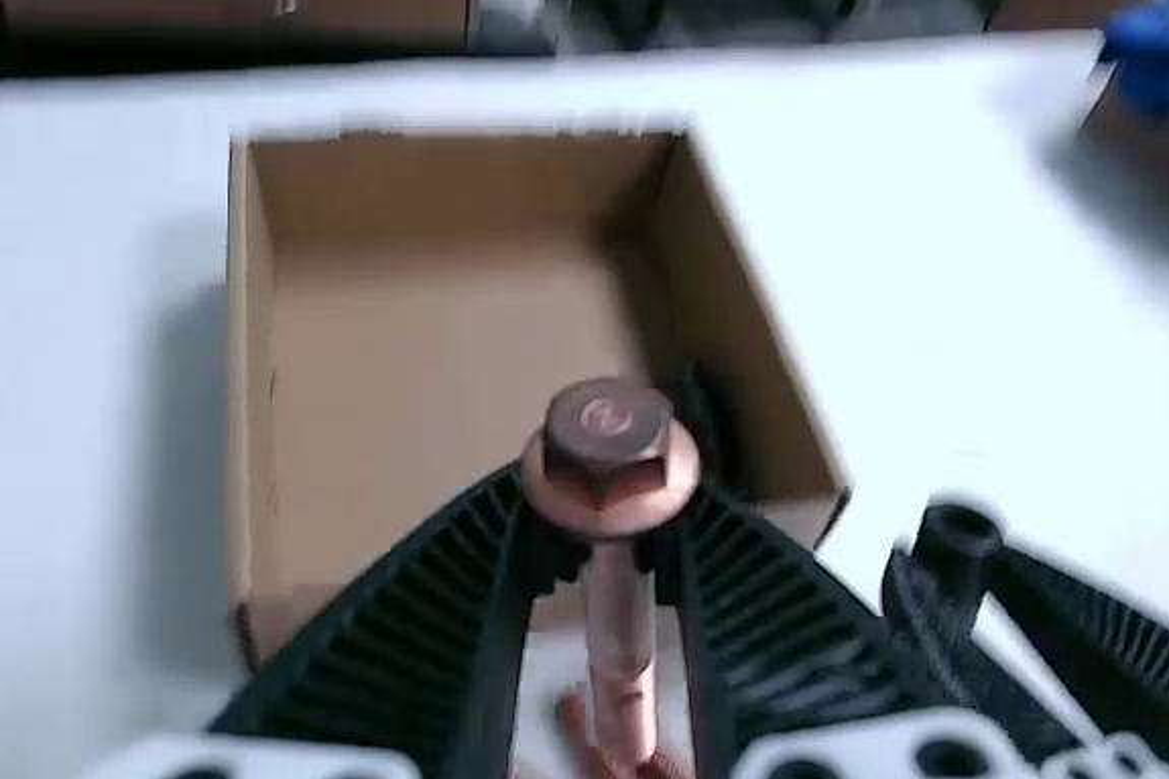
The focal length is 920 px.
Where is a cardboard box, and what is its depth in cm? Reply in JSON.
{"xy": [427, 281], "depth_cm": 31.0}
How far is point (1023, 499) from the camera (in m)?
0.312
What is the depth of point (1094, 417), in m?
0.342
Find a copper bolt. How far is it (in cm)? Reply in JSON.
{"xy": [612, 466], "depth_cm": 10.8}
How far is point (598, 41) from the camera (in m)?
1.348
